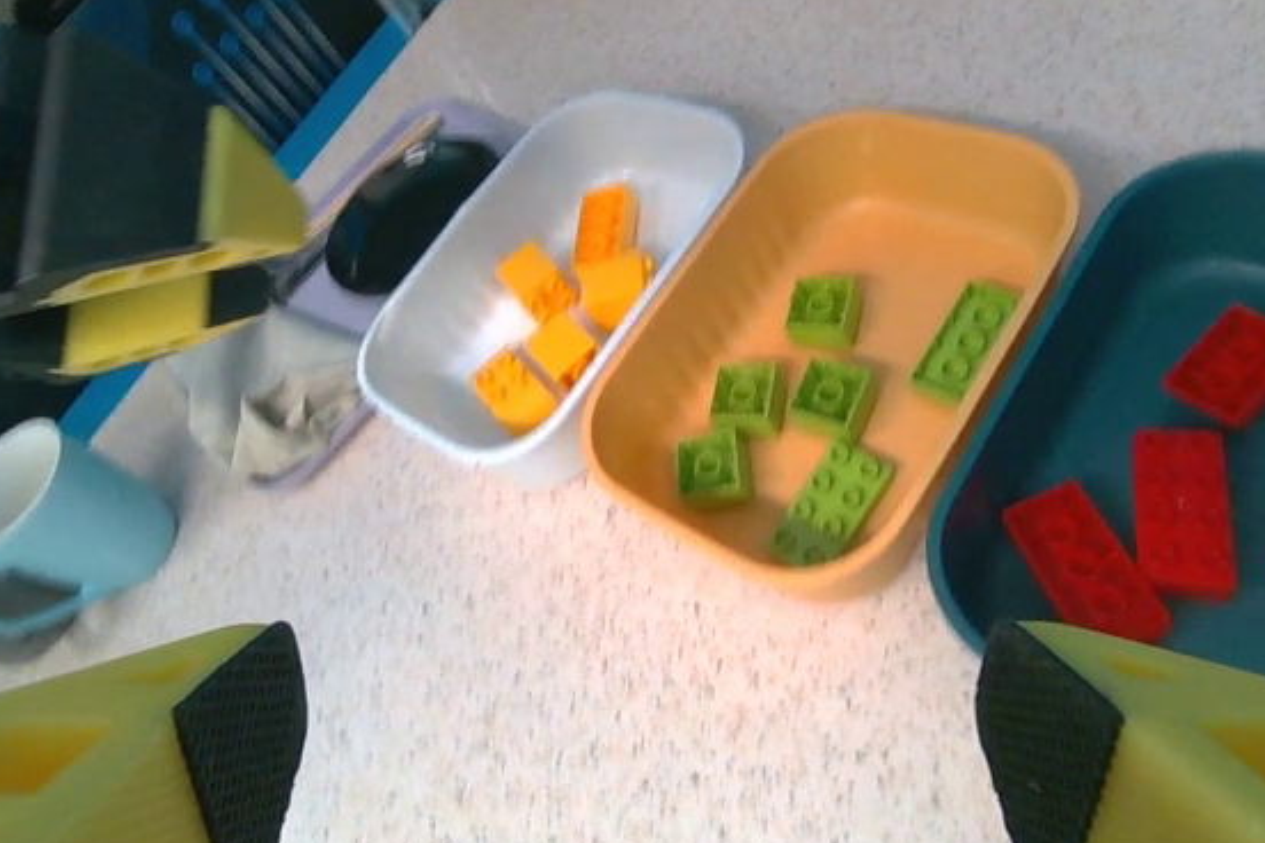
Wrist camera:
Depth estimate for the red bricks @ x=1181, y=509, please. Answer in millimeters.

345 millimeters.

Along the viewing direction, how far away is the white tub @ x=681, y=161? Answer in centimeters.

57.1 centimeters.

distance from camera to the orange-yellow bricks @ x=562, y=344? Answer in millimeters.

506 millimeters.

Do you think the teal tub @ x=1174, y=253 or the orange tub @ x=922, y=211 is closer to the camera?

The teal tub.

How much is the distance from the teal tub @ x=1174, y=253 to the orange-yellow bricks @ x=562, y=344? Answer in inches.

12.1 inches.

